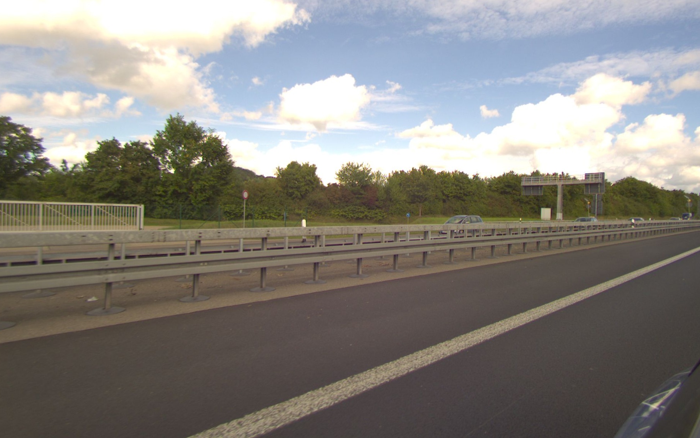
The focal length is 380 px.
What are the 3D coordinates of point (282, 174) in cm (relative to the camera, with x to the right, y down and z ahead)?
(-1294, -812, 7255)

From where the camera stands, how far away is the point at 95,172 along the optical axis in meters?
40.0

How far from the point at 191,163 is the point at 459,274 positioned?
129ft

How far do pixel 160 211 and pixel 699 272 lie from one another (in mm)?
44136

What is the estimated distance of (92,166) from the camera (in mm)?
39151

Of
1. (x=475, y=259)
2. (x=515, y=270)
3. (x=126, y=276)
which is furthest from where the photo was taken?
(x=475, y=259)

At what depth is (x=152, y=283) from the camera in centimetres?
837

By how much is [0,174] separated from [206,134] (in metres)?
20.0

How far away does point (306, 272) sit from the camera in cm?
1000

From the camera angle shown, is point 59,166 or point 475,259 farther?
point 59,166

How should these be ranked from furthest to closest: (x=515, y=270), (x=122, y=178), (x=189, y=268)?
(x=122, y=178) > (x=515, y=270) > (x=189, y=268)

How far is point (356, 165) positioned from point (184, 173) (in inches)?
1554

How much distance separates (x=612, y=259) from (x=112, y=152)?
1746 inches

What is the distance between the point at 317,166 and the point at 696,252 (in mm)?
61967

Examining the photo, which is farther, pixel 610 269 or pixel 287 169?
pixel 287 169

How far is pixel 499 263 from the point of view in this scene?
11.7 meters

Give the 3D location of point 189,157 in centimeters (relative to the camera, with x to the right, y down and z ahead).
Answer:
(-1808, -657, 4265)

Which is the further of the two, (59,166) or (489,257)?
(59,166)

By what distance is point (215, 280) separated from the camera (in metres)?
8.86

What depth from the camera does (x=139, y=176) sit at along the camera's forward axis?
41717 millimetres

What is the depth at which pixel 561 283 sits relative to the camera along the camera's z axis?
835 cm

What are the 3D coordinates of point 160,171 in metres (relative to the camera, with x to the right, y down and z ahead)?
(-21.30, -5.18, 42.68)

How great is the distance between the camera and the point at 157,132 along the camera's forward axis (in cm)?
4464
